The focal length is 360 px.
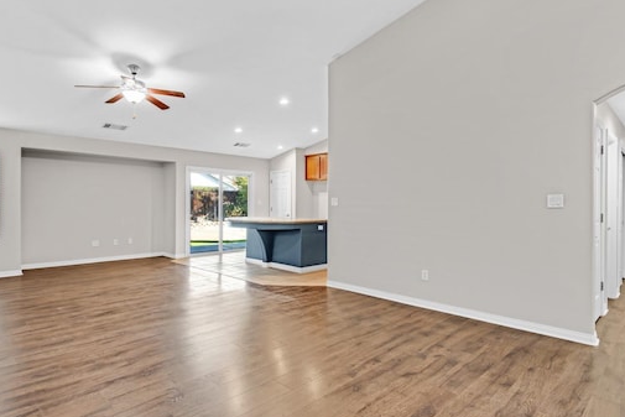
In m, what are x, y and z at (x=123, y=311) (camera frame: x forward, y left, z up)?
(4.00, 2.18, -1.18)

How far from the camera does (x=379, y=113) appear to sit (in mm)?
4808

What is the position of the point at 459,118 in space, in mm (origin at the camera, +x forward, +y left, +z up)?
(4093, -1638, 1014)

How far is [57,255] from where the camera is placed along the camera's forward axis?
22.4 ft

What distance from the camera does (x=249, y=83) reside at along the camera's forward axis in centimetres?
531

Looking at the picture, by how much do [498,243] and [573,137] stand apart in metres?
1.19

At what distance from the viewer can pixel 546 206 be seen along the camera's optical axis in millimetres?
3576

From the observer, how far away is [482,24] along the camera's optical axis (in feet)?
13.0

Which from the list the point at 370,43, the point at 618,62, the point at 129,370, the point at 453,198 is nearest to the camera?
the point at 129,370

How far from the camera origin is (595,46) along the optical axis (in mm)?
3319

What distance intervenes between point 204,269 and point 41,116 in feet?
12.0

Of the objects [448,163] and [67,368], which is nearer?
[67,368]

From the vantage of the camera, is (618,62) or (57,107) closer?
(618,62)

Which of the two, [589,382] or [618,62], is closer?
[589,382]

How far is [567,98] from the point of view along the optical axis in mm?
3457

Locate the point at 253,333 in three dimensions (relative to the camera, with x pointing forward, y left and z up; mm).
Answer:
(3367, 567, -1178)

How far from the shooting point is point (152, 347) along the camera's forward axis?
9.84ft

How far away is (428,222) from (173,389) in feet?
10.6

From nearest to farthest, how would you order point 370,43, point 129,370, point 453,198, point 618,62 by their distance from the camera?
point 129,370 → point 618,62 → point 453,198 → point 370,43

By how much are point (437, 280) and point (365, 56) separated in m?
3.09

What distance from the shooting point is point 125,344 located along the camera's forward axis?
9.99 feet

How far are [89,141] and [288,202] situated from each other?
473cm

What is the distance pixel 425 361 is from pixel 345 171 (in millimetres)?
2932
